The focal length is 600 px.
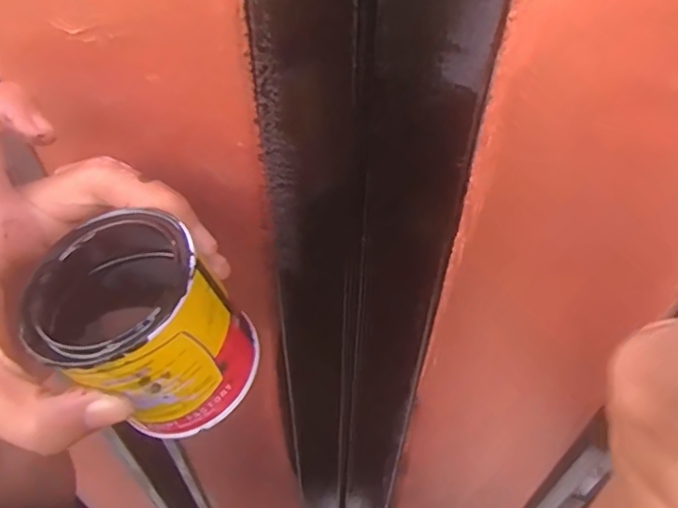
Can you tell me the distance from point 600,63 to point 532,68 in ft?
0.057

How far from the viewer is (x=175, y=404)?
0.196 metres

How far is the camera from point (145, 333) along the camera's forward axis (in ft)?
0.552

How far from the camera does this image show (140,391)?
18.3 cm

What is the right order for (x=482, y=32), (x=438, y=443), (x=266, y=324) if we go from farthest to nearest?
(x=438, y=443) > (x=266, y=324) > (x=482, y=32)

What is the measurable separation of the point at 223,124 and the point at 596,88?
12.1cm

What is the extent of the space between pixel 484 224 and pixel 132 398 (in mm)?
132

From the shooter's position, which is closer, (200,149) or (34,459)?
(200,149)

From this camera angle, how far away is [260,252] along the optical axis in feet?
0.864

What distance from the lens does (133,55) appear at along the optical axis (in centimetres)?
19.6

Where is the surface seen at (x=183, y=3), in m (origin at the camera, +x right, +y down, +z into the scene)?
(-0.046, -0.075, 0.178)

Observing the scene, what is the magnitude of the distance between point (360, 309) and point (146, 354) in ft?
0.449

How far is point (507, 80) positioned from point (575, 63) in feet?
0.060

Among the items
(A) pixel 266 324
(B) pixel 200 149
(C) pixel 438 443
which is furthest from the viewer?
(C) pixel 438 443

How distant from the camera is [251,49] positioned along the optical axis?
0.184 meters

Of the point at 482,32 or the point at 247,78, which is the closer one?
the point at 482,32

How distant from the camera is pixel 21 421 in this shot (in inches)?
7.08

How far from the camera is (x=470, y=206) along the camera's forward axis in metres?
0.211

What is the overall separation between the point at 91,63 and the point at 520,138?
144mm

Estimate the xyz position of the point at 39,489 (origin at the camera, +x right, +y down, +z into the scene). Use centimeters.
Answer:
(-17.8, 14.0, 35.4)

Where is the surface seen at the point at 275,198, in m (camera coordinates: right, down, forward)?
(-0.024, -0.021, 0.229)

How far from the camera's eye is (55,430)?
17.8cm

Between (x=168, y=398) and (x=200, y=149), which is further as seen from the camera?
(x=200, y=149)
